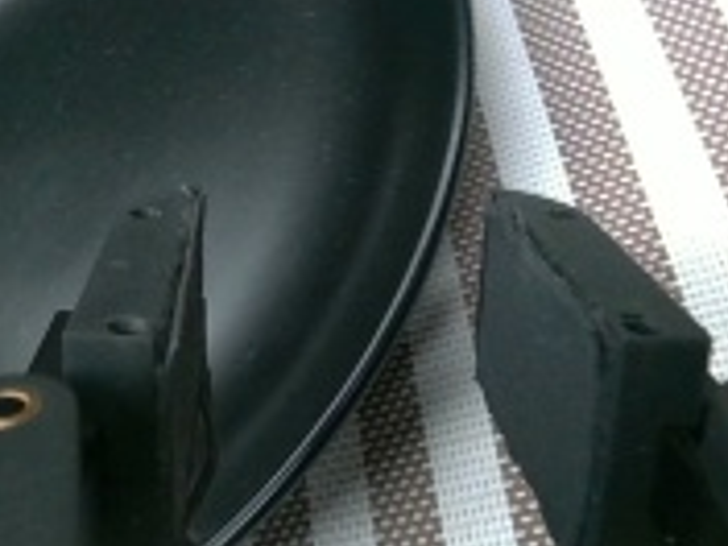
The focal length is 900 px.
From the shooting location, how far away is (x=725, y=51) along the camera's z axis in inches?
6.38

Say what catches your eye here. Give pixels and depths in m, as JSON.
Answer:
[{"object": "mat", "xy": [668, 14], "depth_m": 0.169}]

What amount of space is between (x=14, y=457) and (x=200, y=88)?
15.3 cm

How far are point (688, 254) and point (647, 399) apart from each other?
81 millimetres

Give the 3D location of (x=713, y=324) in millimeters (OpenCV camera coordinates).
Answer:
(53, 8, 145)

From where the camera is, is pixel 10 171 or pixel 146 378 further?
pixel 10 171

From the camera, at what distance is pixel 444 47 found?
0.509 ft

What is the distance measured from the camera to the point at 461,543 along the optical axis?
147 mm

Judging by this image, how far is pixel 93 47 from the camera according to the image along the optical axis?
0.733ft

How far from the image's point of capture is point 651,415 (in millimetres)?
77

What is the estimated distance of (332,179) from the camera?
0.178 metres

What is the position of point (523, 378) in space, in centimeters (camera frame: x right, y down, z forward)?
(1.6, 1.0, 9.4)

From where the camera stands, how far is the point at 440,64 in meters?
0.155

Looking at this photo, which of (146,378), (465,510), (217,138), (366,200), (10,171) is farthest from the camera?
(10,171)

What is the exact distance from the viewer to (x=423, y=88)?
0.161 m

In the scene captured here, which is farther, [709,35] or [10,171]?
[10,171]

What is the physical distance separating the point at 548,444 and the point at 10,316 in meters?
0.149

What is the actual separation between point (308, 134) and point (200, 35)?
0.046 metres
